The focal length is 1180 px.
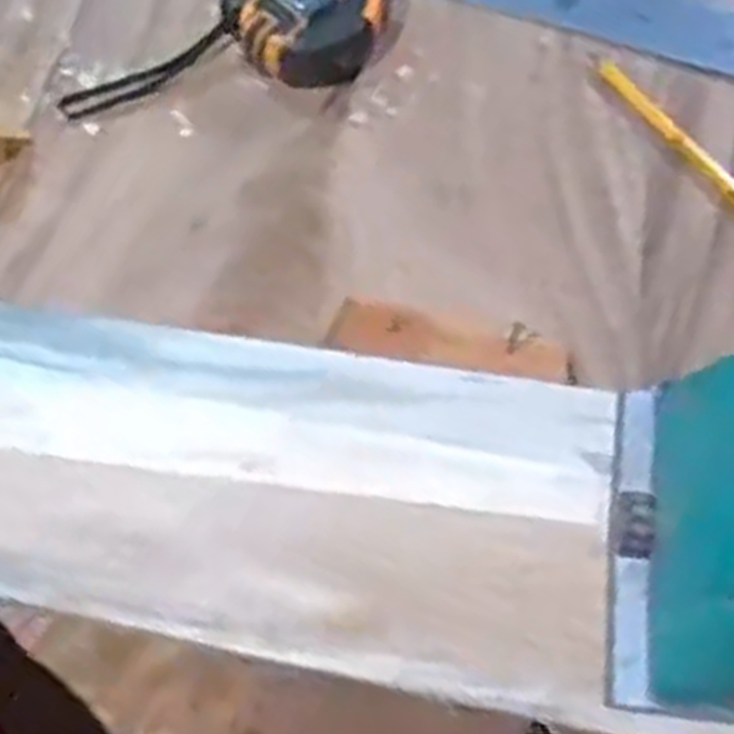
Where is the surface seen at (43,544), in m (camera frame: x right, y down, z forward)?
(-0.110, 0.060, 0.400)

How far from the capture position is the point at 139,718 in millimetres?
471

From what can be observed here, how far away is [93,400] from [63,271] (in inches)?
6.41

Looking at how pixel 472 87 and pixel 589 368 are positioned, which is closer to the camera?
pixel 589 368

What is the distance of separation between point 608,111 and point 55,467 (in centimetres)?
33.6

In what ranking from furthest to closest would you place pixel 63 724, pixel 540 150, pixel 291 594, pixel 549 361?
pixel 540 150 → pixel 549 361 → pixel 63 724 → pixel 291 594

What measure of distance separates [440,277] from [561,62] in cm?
14.6

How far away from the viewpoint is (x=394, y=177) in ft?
1.863

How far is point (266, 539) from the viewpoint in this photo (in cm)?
39.1

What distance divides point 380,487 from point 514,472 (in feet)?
0.141

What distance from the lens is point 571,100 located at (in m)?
0.591

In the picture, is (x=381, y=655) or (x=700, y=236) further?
(x=700, y=236)

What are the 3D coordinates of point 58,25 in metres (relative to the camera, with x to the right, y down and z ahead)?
(-0.163, -0.180, 0.609)

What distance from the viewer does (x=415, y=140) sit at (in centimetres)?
57.7

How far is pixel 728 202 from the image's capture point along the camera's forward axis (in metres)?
0.567

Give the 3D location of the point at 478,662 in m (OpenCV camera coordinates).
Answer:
(0.037, 0.098, 0.398)

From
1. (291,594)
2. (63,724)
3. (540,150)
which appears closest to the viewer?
(291,594)

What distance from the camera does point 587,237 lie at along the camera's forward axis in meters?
0.559

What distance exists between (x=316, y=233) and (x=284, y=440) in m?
0.192

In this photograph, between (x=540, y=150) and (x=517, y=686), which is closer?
(x=517, y=686)

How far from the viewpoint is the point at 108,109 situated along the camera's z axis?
1.929ft

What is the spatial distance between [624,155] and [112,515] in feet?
1.036

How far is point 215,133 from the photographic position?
1.912 ft
